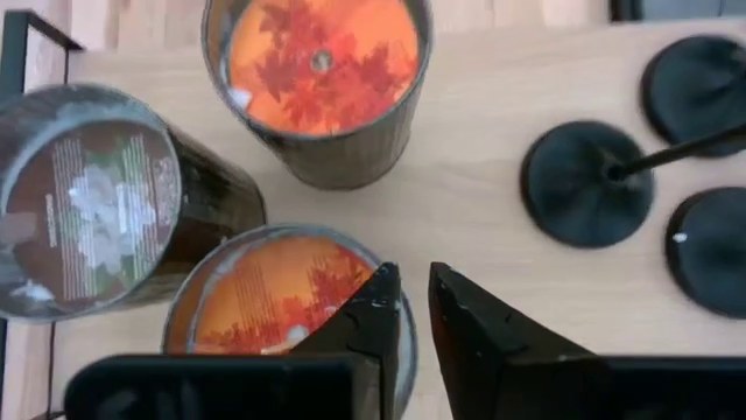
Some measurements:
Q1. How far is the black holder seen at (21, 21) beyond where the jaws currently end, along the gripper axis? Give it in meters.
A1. 0.109 m ahead.

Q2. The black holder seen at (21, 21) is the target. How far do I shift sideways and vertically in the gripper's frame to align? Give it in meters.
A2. Shift 0.183 m to the left and 0.078 m up.

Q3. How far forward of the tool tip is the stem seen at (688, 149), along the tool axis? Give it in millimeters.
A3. 42 mm ahead.

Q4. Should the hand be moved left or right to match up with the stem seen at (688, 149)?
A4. Confirmed: right.

